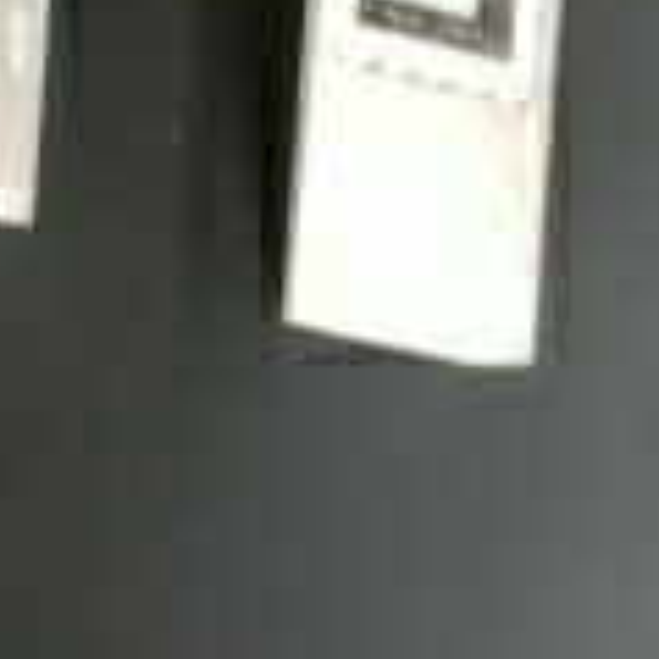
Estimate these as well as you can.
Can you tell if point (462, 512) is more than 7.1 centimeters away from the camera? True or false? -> true
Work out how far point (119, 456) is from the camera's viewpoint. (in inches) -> about 5.3 inches
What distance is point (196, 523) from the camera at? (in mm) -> about 135 millimeters
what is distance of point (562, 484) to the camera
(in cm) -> about 14.2 centimeters
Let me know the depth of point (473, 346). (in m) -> about 0.110 meters
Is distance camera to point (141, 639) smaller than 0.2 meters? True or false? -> true
